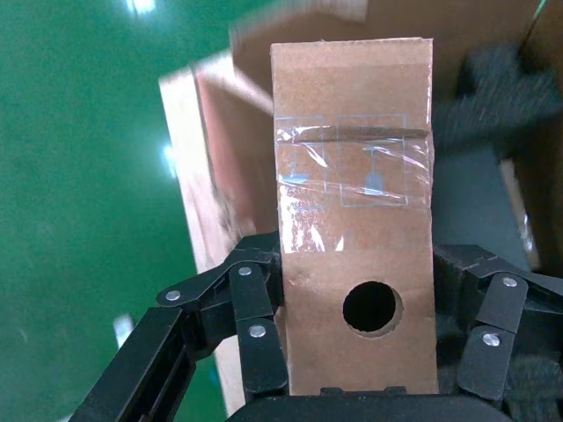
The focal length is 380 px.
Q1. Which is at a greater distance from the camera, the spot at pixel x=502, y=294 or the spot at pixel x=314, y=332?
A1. That would be the spot at pixel x=314, y=332.

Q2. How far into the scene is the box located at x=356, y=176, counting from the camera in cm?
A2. About 13.2 centimetres from the camera.

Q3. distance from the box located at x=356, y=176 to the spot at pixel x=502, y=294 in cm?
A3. Roughly 5.9 centimetres.

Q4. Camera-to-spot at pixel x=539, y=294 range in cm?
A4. That's 10.7 centimetres.

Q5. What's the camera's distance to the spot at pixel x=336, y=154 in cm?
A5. About 13.2 centimetres from the camera.

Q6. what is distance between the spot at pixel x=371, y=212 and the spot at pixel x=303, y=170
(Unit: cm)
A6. My estimate is 2.8 centimetres.

